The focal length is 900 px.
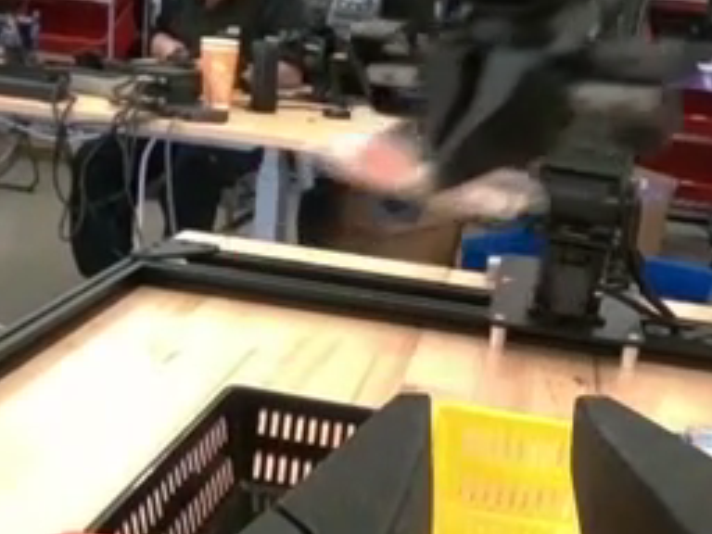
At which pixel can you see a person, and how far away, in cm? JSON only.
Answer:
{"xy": [223, 15], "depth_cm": 271.7}

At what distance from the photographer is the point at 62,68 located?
2465 millimetres

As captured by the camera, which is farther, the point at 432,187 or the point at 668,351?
the point at 668,351

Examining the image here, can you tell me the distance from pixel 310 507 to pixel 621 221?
2.154ft

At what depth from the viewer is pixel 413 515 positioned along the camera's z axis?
83 millimetres

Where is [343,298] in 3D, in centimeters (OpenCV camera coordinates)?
(-0.9, 2.8, 77.3)

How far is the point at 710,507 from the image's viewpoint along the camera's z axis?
0.072 meters

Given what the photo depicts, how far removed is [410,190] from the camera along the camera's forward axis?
0.424m

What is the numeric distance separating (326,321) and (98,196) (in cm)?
182.4

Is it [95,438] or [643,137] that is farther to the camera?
[95,438]

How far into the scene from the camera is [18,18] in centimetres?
257.5

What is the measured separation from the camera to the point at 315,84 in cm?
279.6

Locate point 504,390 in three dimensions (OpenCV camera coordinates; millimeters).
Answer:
(109, 90, 649)

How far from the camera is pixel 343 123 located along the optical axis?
240.0 centimetres

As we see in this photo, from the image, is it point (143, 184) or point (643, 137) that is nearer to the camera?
point (643, 137)

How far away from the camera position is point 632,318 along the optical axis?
2.422ft

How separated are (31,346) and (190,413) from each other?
0.141 metres

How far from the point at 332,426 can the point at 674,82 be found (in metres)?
0.245
